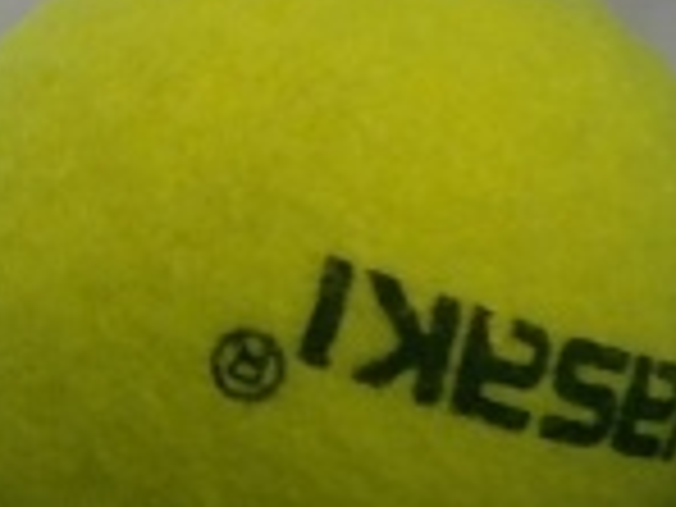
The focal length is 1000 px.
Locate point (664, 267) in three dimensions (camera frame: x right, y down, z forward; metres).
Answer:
(0.018, 0.001, 0.059)

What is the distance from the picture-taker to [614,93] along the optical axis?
0.195 ft

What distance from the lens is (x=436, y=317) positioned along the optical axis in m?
0.052

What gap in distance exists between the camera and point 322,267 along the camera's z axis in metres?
0.051

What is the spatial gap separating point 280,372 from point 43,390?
0.014 metres

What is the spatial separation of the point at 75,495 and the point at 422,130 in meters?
0.028

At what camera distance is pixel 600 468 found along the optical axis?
0.057 meters

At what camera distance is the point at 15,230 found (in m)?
0.054

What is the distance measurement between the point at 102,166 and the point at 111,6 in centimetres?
1.0

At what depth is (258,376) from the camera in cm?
5.2

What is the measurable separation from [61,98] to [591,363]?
0.105 ft

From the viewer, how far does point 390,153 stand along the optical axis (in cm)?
5.2

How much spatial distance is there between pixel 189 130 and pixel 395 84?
0.011 metres

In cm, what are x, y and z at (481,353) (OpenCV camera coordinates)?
(0.7, 0.5, 5.3)

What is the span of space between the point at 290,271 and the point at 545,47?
0.066 ft

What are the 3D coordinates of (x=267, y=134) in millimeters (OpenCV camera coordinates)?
(-4, -6, 52)

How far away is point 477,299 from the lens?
53 millimetres

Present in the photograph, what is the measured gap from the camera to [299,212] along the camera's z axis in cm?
5.1
